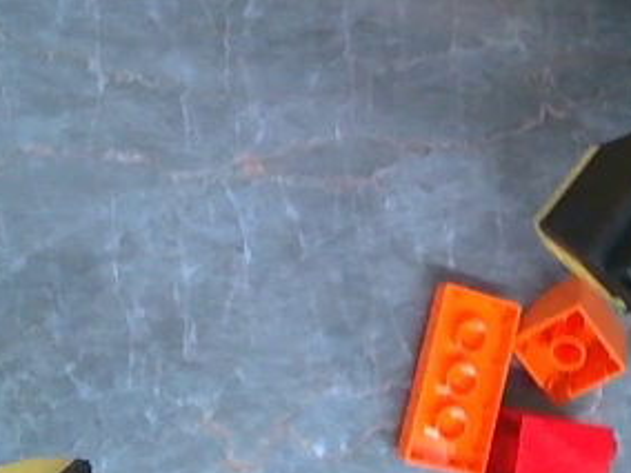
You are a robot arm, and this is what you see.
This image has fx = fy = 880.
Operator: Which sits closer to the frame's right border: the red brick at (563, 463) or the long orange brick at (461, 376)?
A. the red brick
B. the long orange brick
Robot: A
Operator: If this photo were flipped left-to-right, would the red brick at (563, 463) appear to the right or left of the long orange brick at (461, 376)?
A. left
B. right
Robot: A
